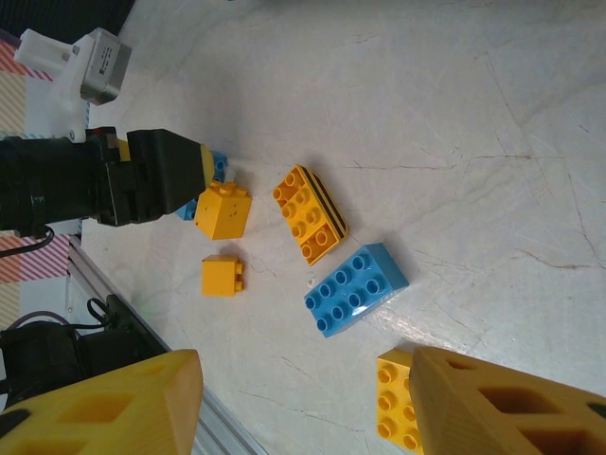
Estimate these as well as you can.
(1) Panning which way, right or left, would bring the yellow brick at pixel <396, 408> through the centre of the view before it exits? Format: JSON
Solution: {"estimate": "right"}
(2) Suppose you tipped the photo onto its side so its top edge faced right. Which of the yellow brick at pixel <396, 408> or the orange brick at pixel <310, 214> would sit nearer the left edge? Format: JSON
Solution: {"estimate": "the yellow brick"}
